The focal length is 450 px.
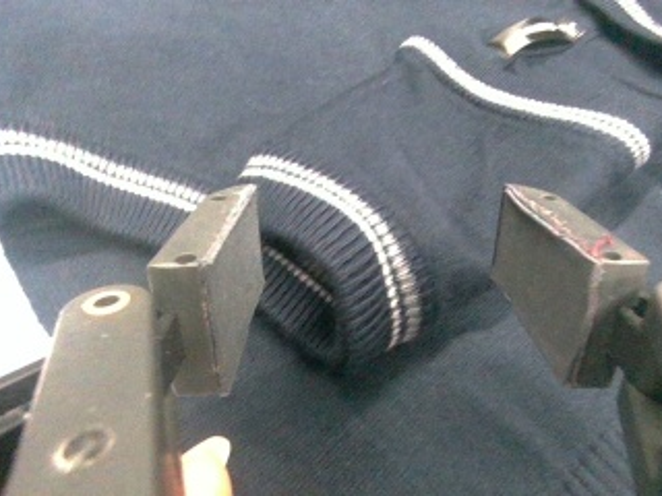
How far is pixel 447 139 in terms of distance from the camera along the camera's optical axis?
17.6 cm

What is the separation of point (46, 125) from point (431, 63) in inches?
5.85

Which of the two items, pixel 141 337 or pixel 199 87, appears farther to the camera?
pixel 199 87

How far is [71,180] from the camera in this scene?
140mm

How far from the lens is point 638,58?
0.24 m

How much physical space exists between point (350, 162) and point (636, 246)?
0.11 metres

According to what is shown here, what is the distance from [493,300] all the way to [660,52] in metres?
0.21

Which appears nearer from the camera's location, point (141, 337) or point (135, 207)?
point (141, 337)

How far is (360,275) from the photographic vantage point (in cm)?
11.5

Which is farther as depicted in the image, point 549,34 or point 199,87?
point 549,34

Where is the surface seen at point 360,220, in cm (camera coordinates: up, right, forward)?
(0.7, 0.8, 12.0)

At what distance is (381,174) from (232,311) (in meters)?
0.09

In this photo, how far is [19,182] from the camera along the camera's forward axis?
137mm

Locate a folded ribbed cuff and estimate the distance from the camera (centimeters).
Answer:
(352, 280), 11.5 centimeters

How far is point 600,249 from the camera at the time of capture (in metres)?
0.08

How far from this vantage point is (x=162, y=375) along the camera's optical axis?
0.06 metres

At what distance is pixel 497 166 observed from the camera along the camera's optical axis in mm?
167

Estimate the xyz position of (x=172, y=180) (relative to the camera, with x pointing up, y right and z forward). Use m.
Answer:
(0.021, -0.049, 0.144)
